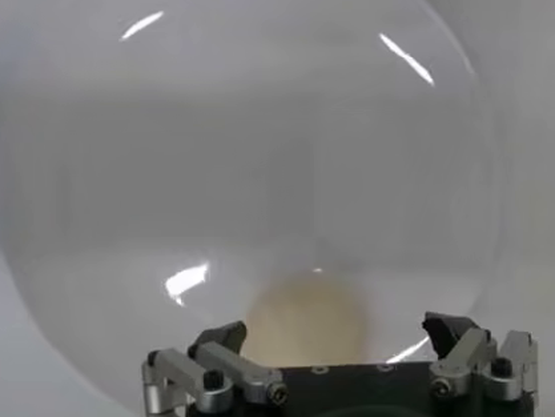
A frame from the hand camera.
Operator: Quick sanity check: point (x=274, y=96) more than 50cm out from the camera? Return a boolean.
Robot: false
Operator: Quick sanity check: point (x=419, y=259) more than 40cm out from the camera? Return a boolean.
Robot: false
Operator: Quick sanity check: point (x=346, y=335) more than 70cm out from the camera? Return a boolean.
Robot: false
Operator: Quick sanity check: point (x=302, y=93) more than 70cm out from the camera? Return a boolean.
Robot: false
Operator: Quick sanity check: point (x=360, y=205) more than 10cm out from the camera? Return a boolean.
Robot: true
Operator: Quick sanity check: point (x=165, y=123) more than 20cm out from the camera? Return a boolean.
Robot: true
